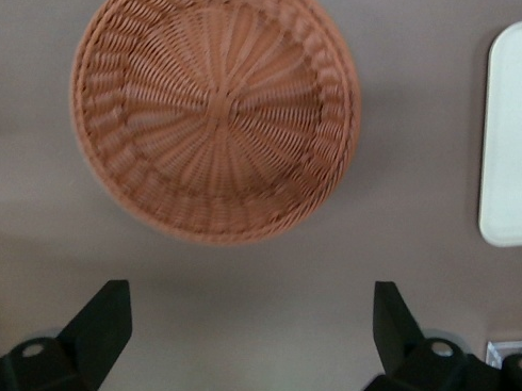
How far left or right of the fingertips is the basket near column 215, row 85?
Left by 2.5 in.
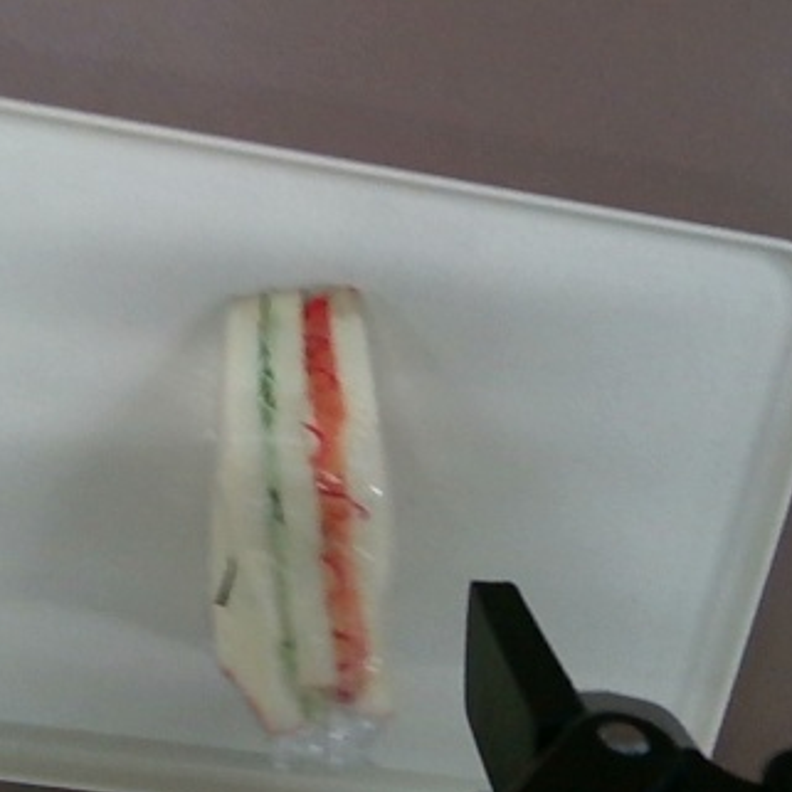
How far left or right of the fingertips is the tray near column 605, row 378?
Right by 5.7 in.
